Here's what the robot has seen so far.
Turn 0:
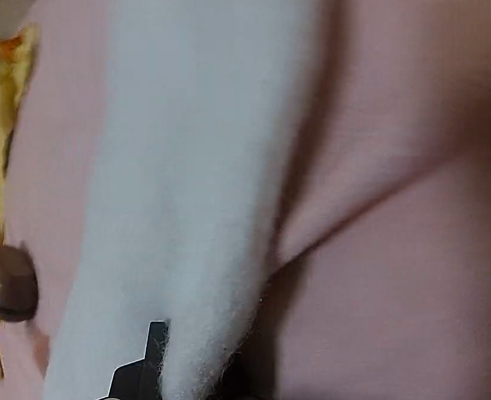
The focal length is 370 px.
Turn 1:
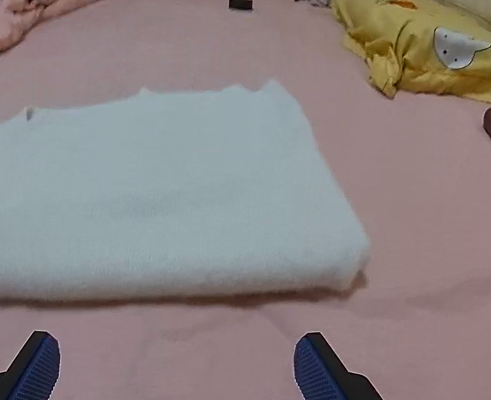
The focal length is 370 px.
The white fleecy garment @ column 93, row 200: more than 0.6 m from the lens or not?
no
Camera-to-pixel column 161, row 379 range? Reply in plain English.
The z-distance from the camera to pixel column 161, row 379 is 0.183 m.
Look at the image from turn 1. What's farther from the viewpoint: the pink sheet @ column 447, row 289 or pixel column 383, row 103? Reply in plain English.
Between pixel column 383, row 103 and the pink sheet @ column 447, row 289, the one that lies farther from the camera is pixel column 383, row 103.
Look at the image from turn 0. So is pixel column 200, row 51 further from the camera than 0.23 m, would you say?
no
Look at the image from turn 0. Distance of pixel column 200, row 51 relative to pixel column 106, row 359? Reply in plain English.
The actual distance between pixel column 106, row 359 and pixel column 200, row 51 is close to 0.127 m.
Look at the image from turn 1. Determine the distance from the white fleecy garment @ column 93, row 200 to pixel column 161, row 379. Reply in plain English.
The actual distance between the white fleecy garment @ column 93, row 200 and pixel column 161, row 379 is close to 0.158 m.
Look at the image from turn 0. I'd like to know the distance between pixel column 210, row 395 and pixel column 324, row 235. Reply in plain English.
The vector from pixel column 210, row 395 to pixel column 324, row 235 has a length of 0.055 m.
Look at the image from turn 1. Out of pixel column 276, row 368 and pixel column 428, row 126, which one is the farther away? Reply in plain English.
Between pixel column 276, row 368 and pixel column 428, row 126, the object deeper in the scene is pixel column 428, row 126.
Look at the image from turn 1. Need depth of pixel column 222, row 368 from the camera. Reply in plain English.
The camera depth at pixel column 222, row 368 is 0.191 m.
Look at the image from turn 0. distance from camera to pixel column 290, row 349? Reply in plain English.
From where the picture was taken, pixel column 290, row 349 is about 0.104 m away.
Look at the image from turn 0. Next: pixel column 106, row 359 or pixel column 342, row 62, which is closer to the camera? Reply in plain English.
When pixel column 106, row 359 and pixel column 342, row 62 are compared by distance to the camera, the closer is pixel column 342, row 62.
